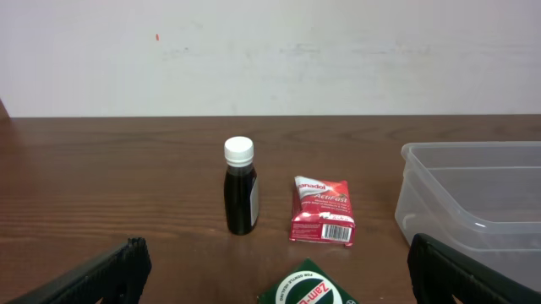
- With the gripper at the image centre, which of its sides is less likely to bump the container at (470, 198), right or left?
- left
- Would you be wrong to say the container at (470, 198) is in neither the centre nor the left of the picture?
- no
